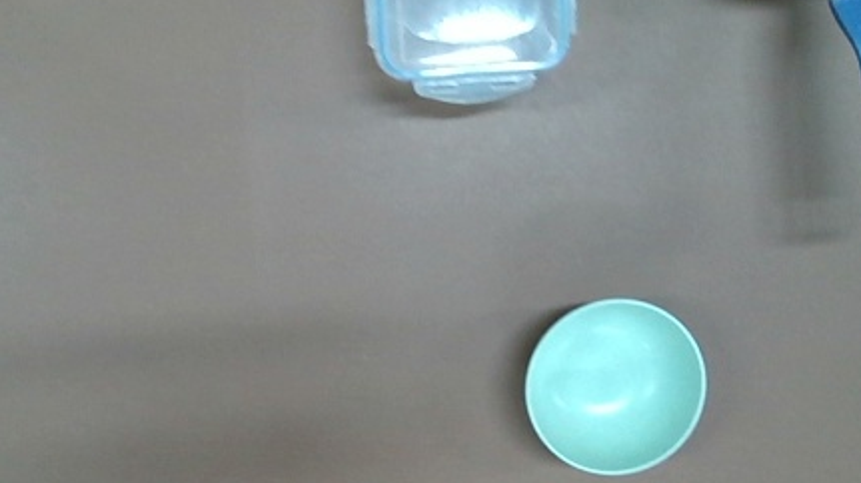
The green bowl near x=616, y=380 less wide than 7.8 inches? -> Yes
